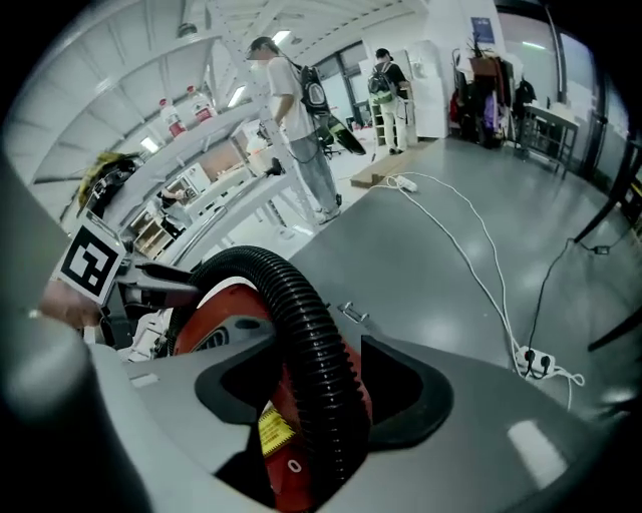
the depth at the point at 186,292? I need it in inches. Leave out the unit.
6.2

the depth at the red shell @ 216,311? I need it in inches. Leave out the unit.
6.1

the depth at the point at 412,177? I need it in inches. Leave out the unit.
39.6

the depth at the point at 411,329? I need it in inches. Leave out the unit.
16.9

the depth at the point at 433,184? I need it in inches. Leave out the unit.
34.4

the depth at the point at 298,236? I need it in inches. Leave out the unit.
45.4

